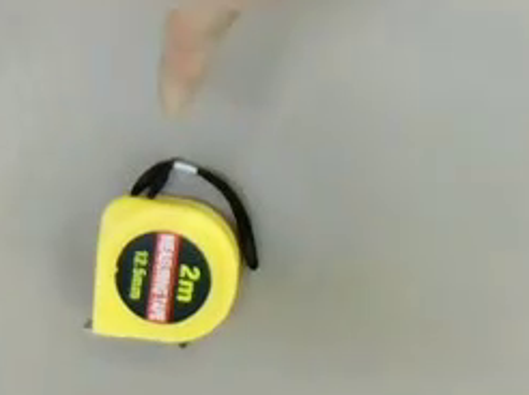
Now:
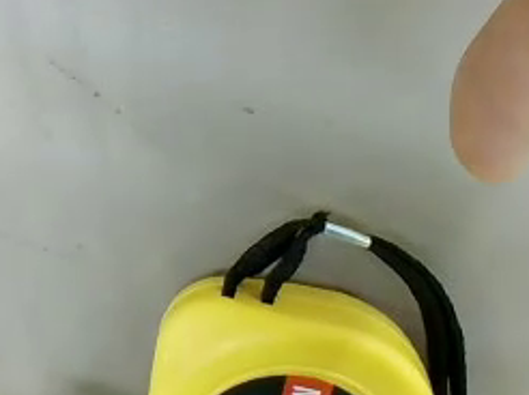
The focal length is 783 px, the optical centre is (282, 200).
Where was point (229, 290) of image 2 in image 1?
[133, 195]
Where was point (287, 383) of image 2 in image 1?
[159, 234]
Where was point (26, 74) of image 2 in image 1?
[40, 104]
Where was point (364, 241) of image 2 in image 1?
[193, 170]
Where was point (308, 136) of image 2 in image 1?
[169, 125]
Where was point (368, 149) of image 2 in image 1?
[197, 129]
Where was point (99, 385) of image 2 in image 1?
[80, 257]
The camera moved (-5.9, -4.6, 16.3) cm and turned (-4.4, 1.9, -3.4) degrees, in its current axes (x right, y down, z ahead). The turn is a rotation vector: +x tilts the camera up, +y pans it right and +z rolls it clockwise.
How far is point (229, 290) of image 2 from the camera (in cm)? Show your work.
Same point in image 1: (133, 195)
Lens distortion: small
With the camera's turn undone = (133, 195) rotated by (4.4, -1.9, 3.4) degrees = (108, 125)
Parallax in y = 125 - 290 = -165 px
Pixels from centre = 125 - 200 = -75 px
Depth = (focal length × move down - pixels from centre × move ahead) / parallax = (783 × (-4.6) - (-75) × 16.3) / (-165) = (-3601.8 - (-1222.5)) / (-165) = -2379.3 / (-165) = 14.4 cm
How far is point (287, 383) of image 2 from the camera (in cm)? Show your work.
Same point in image 1: (159, 234)
Lens distortion: small
With the camera's turn undone = (159, 234) rotated by (4.4, -1.9, 3.4) degrees = (132, 166)
Parallax in y = 166 - 383 = -217 px
Pixels from centre = 166 - 200 = -34 px
Depth = (focal length × move down - pixels from centre × move ahead) / parallax = (783 × (-4.6) - (-34) × 16.3) / (-217) = (-3601.8 - (-554.2)) / (-217) = -3047.6 / (-217) = 14.0 cm
